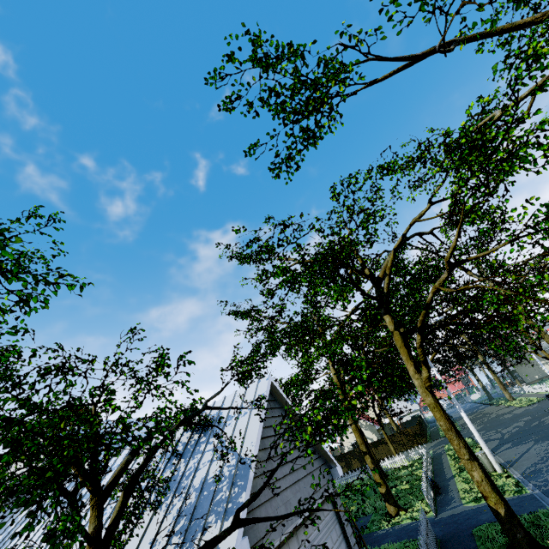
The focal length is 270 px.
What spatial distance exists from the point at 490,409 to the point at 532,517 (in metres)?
42.4

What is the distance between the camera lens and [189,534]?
5414mm

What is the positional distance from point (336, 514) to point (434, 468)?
17439mm

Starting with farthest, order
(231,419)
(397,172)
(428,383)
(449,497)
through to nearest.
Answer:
1. (449,497)
2. (397,172)
3. (428,383)
4. (231,419)

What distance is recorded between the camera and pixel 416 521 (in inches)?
510

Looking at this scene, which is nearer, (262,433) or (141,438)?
(141,438)

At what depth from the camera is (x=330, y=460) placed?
394 inches

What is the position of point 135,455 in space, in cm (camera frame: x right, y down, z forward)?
(-259, 335, 510)

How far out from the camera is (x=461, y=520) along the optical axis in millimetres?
11508

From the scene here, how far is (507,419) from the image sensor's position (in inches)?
1142

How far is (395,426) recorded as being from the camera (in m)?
38.9

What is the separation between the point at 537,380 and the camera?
5128 centimetres

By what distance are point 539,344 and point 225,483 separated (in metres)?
30.0

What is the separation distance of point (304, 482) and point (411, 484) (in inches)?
651

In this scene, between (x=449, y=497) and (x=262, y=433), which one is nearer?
(x=262, y=433)

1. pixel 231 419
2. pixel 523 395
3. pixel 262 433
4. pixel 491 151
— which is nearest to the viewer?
pixel 491 151

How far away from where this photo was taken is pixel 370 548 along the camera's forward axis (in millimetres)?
11734

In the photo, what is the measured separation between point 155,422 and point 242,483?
3.43 metres

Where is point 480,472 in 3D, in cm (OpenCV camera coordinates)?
(655, 627, 871)

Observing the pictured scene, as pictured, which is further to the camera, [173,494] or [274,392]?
[274,392]

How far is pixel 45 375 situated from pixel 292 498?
23.5 ft

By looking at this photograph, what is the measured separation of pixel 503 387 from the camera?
138 feet

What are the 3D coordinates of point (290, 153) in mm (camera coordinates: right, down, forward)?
(508, -3856, 8781)
